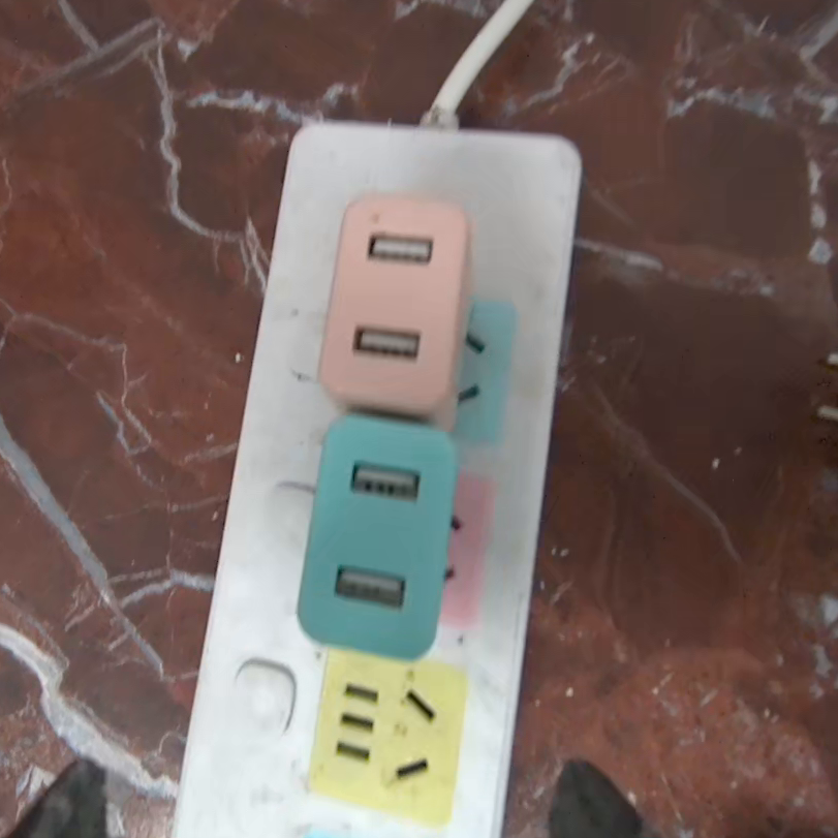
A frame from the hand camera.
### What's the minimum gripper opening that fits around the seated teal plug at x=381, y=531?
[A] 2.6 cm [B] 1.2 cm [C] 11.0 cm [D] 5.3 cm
[A]

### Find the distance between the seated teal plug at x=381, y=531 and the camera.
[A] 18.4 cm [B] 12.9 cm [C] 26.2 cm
[B]

